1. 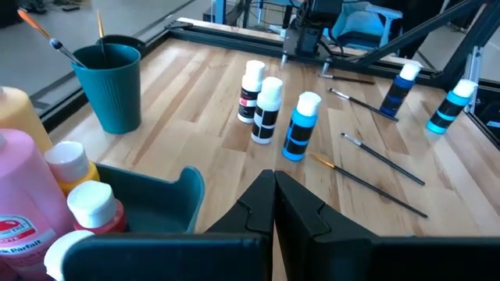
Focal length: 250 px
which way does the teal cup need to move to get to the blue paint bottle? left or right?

Right

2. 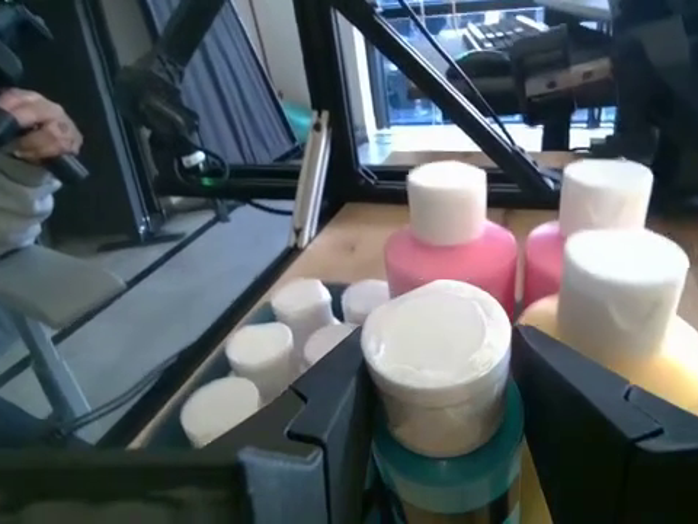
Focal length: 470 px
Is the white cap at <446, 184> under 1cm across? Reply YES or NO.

NO

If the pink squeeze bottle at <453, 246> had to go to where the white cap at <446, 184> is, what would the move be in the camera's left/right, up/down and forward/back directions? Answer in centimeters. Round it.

Left by 0cm / up by 2cm / back by 1cm

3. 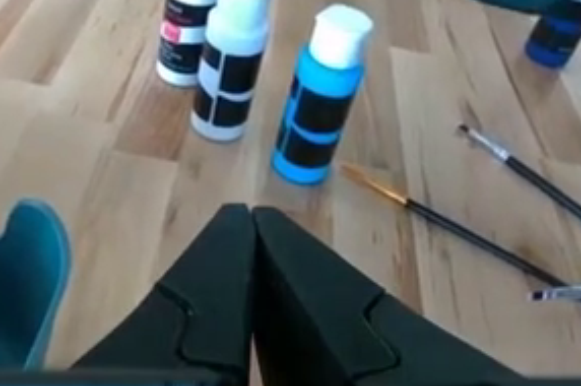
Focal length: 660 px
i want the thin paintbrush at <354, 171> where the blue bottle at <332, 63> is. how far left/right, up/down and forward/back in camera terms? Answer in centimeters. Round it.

Left by 3cm / up by 6cm / back by 6cm

